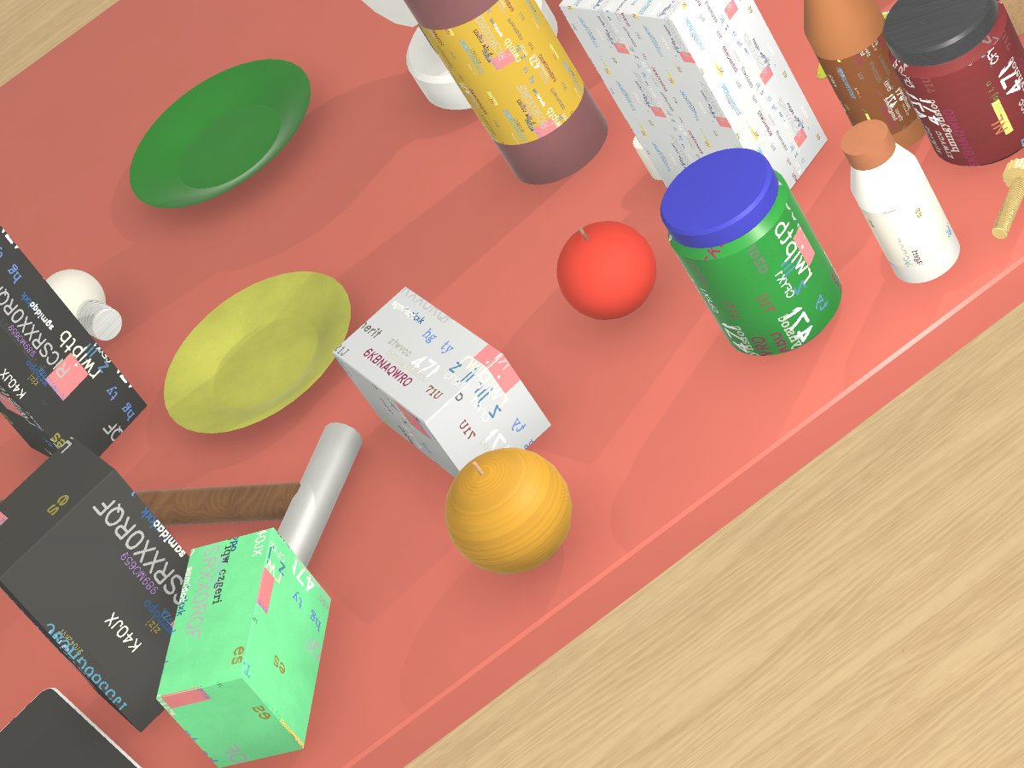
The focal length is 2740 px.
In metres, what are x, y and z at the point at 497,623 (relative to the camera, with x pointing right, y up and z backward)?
(-0.009, -0.145, -1.655)

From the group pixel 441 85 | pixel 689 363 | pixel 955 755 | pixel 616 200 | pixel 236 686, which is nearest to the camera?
pixel 236 686

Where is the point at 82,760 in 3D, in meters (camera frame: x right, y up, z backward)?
(-0.272, -0.238, -1.733)

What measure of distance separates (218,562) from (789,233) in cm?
40.6

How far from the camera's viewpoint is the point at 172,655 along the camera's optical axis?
165.5 cm

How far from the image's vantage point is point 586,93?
192.3cm

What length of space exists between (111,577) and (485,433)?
250 mm

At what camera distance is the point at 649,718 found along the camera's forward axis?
2.50 m

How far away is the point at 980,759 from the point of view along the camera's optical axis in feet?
7.53

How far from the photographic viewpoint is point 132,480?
6.309 ft

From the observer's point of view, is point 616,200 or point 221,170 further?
point 221,170

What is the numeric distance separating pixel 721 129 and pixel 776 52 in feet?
0.20

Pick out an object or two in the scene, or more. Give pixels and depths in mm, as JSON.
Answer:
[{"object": "plate", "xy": [257, 352], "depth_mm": 1951}, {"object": "jar", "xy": [750, 252], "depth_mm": 1637}]

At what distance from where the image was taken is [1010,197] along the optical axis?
1.67 meters

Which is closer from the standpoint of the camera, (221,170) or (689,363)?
(689,363)

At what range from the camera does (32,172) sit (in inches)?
89.68

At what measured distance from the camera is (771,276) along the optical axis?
1.65 metres

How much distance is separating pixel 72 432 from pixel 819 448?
569 mm
